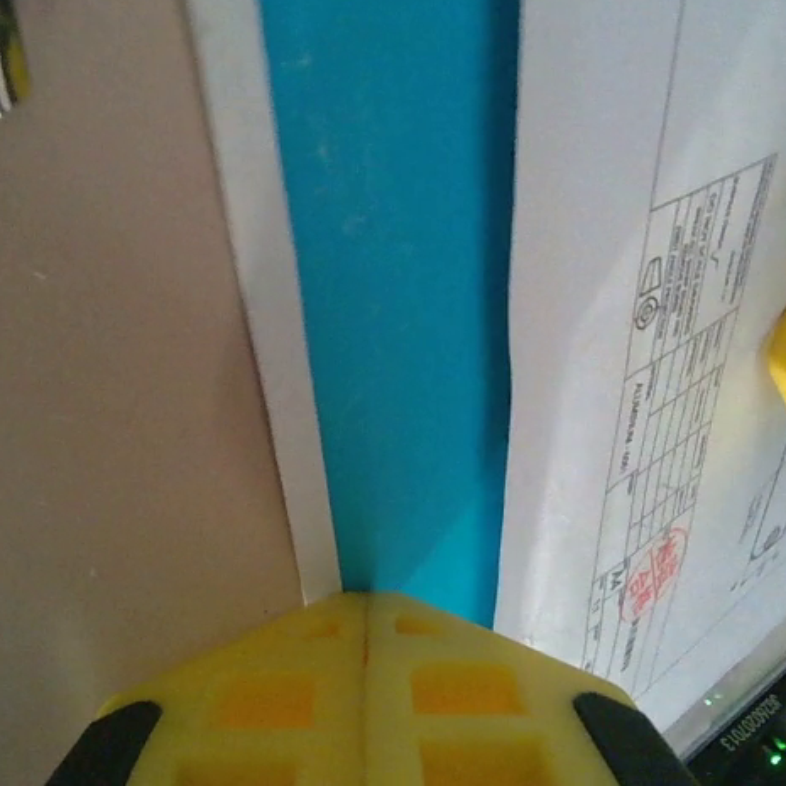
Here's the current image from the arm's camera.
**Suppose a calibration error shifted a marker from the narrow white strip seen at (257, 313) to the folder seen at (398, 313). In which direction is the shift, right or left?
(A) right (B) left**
(A) right

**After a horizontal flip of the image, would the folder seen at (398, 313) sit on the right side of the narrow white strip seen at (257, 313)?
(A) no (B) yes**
(A) no

